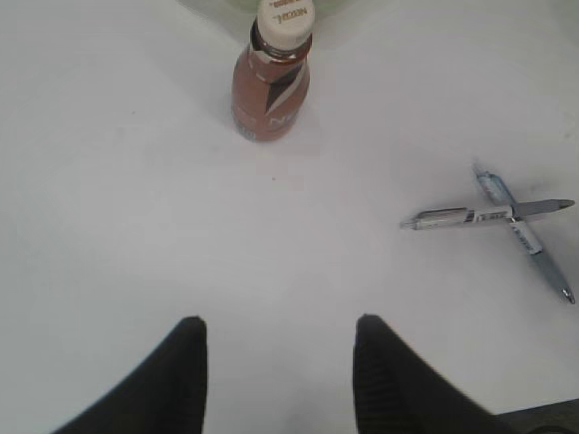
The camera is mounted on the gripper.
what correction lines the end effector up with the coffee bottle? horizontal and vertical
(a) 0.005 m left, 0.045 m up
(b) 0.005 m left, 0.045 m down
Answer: a
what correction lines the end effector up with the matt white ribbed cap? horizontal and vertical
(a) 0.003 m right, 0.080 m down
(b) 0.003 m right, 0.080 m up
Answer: b
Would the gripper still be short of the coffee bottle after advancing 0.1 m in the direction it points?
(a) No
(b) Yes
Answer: b
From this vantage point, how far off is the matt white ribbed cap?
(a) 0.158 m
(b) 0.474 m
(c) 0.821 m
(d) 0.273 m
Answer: d
